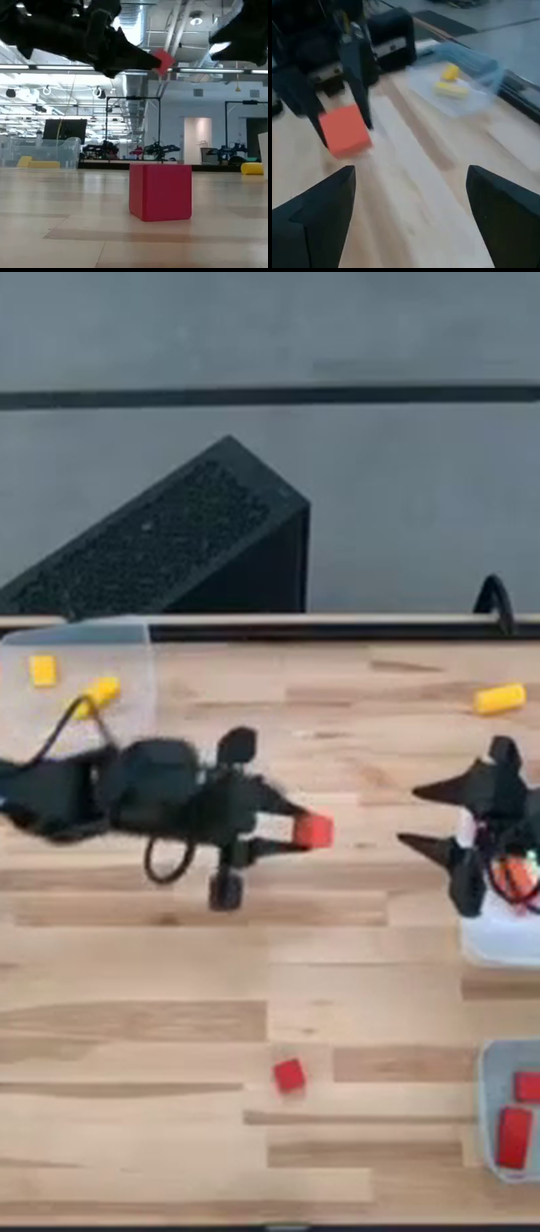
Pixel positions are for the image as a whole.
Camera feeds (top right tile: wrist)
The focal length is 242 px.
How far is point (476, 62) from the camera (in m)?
0.57
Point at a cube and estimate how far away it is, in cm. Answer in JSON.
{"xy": [346, 129], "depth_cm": 17.5}
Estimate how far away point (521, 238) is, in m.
0.07
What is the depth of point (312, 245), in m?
0.06
